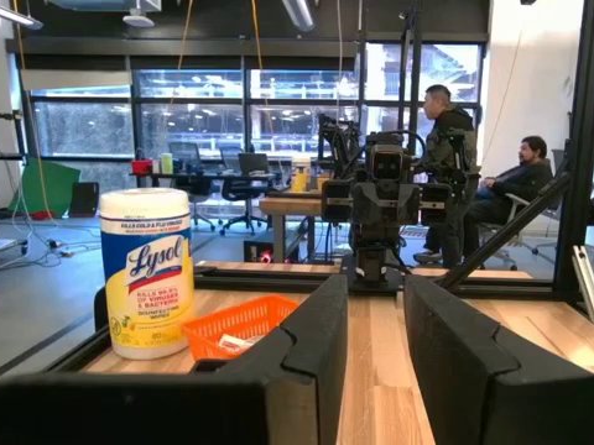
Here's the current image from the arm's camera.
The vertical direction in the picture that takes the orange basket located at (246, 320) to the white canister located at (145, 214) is up.
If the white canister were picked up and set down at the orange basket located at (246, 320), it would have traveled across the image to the right.
